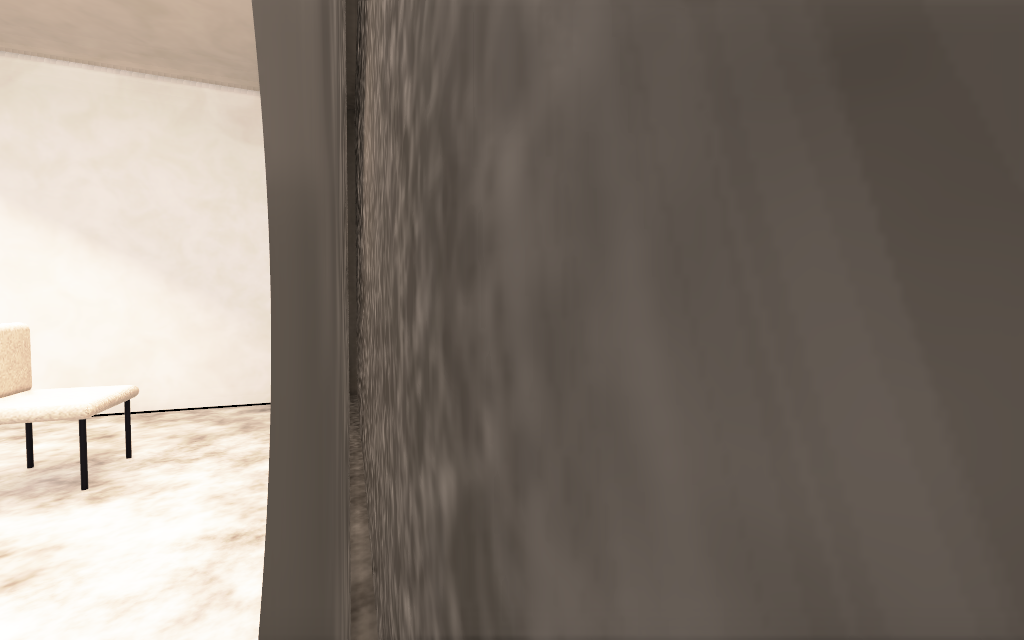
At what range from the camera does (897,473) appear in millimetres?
65

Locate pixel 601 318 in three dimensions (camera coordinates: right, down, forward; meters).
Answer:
(0.029, 0.000, 0.140)

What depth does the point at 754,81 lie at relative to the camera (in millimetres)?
87

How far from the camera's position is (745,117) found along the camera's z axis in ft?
0.291

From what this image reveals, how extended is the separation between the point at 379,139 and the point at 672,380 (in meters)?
1.164

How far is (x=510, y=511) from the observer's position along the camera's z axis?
0.727 ft

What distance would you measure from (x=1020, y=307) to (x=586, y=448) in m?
0.114

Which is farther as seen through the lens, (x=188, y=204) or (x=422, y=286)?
(x=188, y=204)

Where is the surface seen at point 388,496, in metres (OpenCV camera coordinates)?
(-0.270, 0.385, 0.937)

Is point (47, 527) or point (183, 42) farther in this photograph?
point (183, 42)

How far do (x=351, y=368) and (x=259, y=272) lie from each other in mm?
1376

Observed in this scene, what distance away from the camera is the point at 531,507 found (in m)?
0.196

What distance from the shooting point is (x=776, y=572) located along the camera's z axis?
83 millimetres

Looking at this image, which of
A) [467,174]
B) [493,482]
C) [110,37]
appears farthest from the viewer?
[110,37]

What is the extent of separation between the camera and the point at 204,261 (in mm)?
4264

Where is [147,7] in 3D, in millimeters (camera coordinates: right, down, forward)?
(-2656, -2277, 3127)

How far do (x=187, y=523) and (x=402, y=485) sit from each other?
2.077m

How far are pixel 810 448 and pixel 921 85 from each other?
59mm

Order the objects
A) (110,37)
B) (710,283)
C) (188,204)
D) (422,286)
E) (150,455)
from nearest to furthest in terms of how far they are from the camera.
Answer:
(710,283) → (422,286) → (150,455) → (110,37) → (188,204)

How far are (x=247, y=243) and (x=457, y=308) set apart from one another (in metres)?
4.918

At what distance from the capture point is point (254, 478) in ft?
8.479

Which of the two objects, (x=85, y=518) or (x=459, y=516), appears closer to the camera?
(x=459, y=516)

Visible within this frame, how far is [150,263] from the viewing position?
411.1 cm
